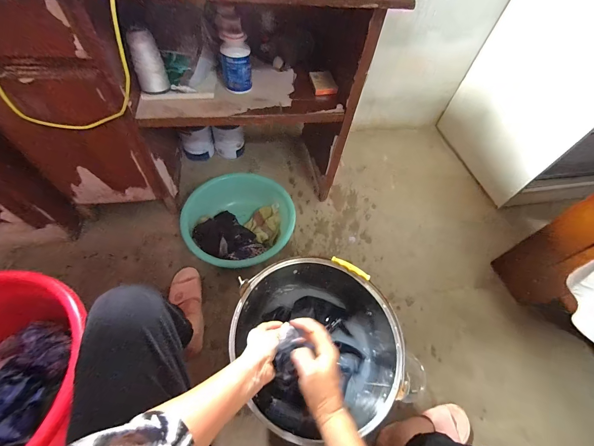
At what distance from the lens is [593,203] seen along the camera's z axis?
2.099 feet

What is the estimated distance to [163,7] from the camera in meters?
0.582

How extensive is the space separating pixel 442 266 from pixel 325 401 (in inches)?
29.02

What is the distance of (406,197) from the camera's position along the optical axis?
3.551 ft

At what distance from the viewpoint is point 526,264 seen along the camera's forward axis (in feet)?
2.650

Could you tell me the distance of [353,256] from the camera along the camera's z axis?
92.3 centimetres

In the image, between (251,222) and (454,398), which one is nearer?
(454,398)

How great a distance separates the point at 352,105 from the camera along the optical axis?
0.696 metres

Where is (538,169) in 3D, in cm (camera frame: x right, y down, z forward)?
(83.2, -18.3, 89.8)

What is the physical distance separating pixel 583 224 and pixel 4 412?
129.8 centimetres

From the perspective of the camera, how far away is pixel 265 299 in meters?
0.666

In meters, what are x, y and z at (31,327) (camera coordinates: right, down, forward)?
(-0.577, 0.227, 0.568)

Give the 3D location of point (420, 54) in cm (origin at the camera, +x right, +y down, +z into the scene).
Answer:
(48.3, -65.9, 102.1)

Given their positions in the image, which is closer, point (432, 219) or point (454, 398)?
point (454, 398)

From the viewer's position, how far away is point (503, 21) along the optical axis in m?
0.969

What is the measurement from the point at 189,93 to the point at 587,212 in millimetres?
1052

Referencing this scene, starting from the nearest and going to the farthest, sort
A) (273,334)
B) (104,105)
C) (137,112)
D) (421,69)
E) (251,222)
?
1. (273,334)
2. (104,105)
3. (137,112)
4. (251,222)
5. (421,69)

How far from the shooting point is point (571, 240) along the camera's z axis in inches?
27.23

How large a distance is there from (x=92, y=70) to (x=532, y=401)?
1.361 m

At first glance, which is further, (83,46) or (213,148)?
(213,148)

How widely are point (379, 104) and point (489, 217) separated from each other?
659mm

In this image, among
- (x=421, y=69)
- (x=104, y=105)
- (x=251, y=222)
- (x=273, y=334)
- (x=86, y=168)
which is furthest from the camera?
(x=421, y=69)

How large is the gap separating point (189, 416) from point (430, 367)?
0.698 m
